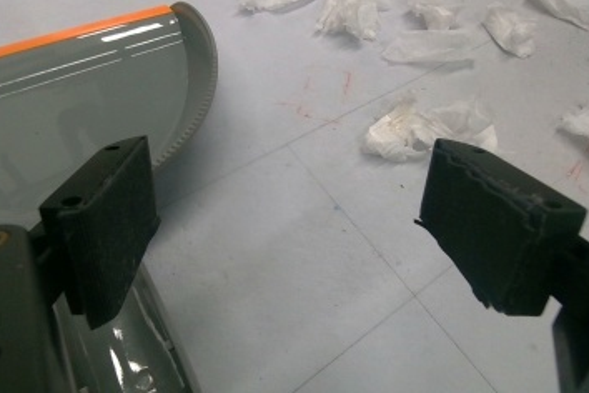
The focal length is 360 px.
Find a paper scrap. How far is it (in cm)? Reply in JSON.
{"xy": [509, 29], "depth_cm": 23.7}
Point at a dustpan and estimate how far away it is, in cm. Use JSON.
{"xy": [24, 105], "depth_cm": 19.0}
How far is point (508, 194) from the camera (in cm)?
7.4
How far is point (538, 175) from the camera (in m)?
0.184
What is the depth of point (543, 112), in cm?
20.8
